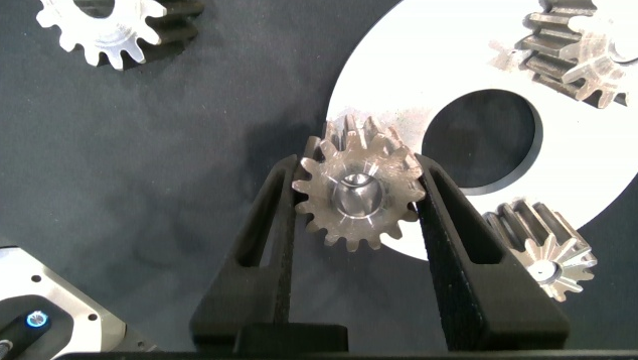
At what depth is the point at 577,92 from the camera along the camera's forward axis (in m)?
0.10

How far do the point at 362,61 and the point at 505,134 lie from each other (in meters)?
0.07

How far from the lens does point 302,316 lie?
0.720ft

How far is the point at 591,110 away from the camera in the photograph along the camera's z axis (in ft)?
0.43

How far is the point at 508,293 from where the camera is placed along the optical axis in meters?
0.07

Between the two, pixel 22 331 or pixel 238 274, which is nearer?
pixel 238 274

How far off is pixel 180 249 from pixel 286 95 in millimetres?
121

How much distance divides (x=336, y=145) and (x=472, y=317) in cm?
6.0

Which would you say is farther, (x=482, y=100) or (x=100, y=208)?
(x=100, y=208)

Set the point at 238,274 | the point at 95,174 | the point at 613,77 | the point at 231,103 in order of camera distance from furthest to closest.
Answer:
the point at 95,174, the point at 231,103, the point at 613,77, the point at 238,274

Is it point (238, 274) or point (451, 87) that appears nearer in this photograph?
point (238, 274)

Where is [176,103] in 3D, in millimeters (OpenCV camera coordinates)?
(-68, -37, 157)

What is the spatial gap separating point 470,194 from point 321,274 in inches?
3.86

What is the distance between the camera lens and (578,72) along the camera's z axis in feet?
0.33

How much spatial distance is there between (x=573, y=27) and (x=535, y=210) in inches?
3.30

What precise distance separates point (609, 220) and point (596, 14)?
11.4cm

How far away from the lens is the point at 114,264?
217 mm

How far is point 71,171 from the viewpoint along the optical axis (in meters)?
0.18

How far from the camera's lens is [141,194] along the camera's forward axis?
0.609ft

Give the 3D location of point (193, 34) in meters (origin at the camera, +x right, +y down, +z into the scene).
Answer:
(-0.051, -0.059, 0.134)

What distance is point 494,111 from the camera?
0.459 ft

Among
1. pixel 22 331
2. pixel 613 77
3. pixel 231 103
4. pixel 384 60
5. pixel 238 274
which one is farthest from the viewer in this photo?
pixel 22 331

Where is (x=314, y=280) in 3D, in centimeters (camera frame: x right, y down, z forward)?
(-0.3, 6.2, 20.2)
